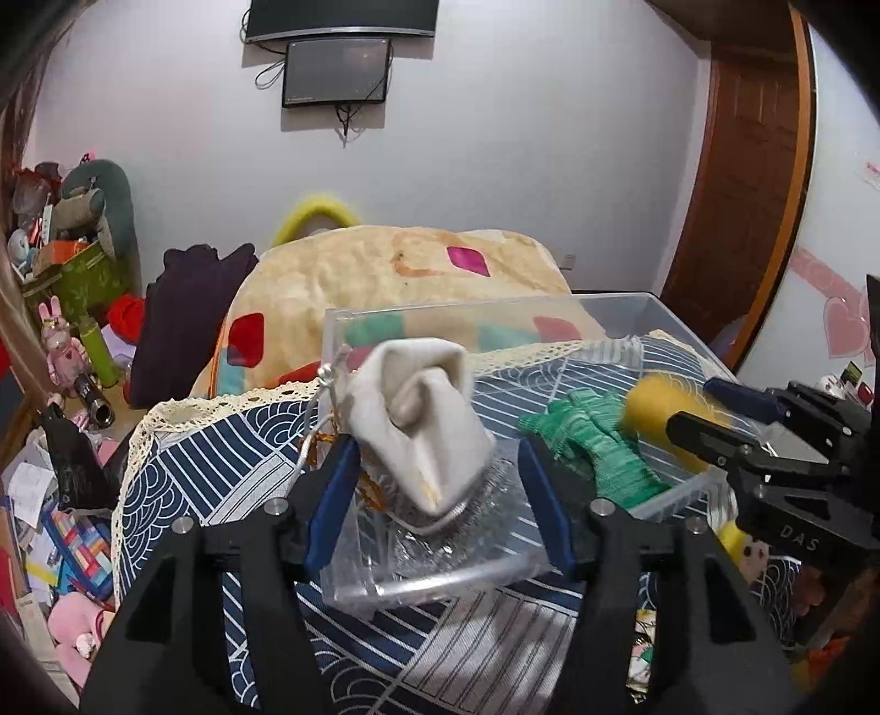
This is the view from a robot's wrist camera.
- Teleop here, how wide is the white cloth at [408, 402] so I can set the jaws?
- Approximately 5.9cm.
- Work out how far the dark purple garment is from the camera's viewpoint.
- 47.7cm.
